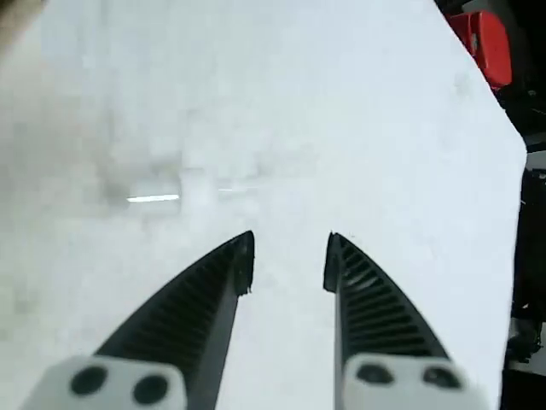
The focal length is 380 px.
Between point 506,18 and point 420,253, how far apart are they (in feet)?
5.936

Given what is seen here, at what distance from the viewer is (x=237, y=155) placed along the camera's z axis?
0.243 metres

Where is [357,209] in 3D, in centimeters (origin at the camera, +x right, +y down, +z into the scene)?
(6.1, 0.4, 30.9)

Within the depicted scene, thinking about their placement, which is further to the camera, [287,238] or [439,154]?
[439,154]

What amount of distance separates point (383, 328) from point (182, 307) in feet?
0.169

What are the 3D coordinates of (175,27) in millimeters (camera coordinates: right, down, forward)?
(-63, -105, 228)

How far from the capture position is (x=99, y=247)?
0.185 m

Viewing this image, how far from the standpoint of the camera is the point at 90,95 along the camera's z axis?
192 millimetres

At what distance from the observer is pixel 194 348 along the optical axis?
0.090 meters

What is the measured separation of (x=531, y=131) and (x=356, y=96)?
1.848 metres

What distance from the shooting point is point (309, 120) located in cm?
29.0

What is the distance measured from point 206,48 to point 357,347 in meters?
0.210

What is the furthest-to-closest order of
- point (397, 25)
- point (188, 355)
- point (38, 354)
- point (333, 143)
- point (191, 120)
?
point (397, 25) > point (333, 143) > point (191, 120) > point (38, 354) > point (188, 355)

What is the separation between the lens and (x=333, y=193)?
294 millimetres

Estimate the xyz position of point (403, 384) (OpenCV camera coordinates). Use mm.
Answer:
(24, 35, 76)

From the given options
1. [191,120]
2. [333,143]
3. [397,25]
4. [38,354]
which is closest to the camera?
[38,354]

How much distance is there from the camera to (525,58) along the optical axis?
5.553 ft

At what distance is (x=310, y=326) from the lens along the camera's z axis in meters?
0.257

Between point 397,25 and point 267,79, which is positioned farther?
point 397,25

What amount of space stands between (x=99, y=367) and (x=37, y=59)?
162mm

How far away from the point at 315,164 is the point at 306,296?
9.6 centimetres

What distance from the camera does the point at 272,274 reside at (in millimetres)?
245

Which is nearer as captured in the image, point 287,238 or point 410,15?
point 287,238
